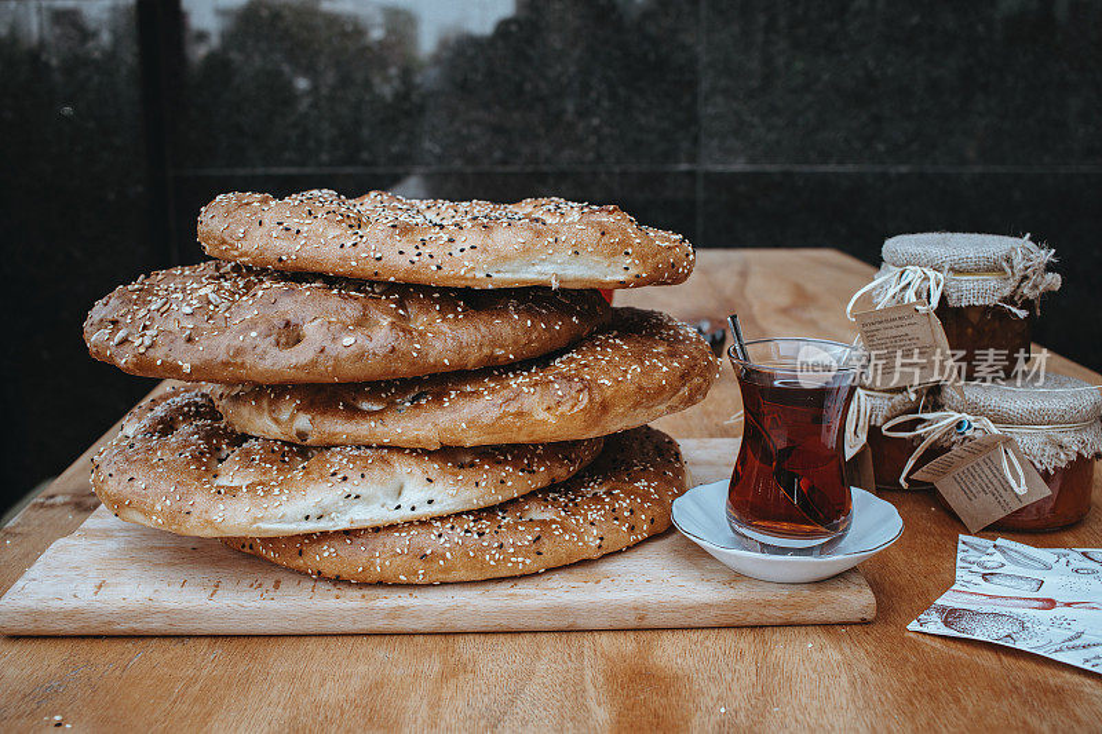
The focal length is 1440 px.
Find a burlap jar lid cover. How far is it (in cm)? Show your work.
Location: (967, 269)
Endpoints: (883, 265), (1059, 277)
Apparent size = sqrt((1059 - 883)^2 + (277 - 265)^2) = 176 px
Real size ≈ 9.4 cm
Distance from the camera = focal length * real size / apparent size = 1440 * 9.4 / 176 = 76.9 cm
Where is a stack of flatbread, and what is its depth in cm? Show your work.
Location: (404, 383)
Endpoints: (95, 355), (712, 378)
Apparent size = sqrt((712 - 95)^2 + (378 - 355)^2) = 617 px
Real size ≈ 29.0 cm
Distance from the camera = focal length * real size / apparent size = 1440 * 29.0 / 617 = 67.7 cm
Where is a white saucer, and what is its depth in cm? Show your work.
Location: (776, 558)
Endpoints: (674, 522), (894, 541)
Apparent size = sqrt((894 - 674)^2 + (541 - 522)^2) = 221 px
Real size ≈ 10.5 cm
Distance from the camera = focal length * real size / apparent size = 1440 * 10.5 / 221 = 68.4 cm
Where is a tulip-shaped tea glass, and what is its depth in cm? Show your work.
Location: (794, 441)
Endpoints: (785, 546), (799, 339)
Apparent size = sqrt((799 - 785)^2 + (546 - 339)^2) = 207 px
Real size ≈ 9.7 cm
Distance from the camera = focal length * real size / apparent size = 1440 * 9.7 / 207 = 67.5 cm
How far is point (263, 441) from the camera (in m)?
0.703
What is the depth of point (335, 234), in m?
0.670
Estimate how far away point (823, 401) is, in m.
0.665
